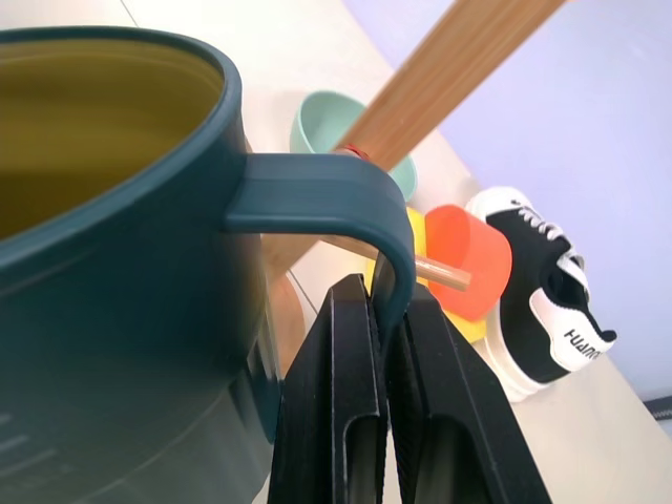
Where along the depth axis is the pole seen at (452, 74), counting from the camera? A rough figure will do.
120 millimetres
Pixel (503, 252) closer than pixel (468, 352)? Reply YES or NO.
NO
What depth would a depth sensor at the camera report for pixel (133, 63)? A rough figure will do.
86 millimetres
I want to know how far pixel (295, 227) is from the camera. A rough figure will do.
64 millimetres
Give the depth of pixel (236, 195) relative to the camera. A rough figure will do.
66 millimetres
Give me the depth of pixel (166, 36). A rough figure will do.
81 millimetres
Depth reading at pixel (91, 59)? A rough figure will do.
87 millimetres
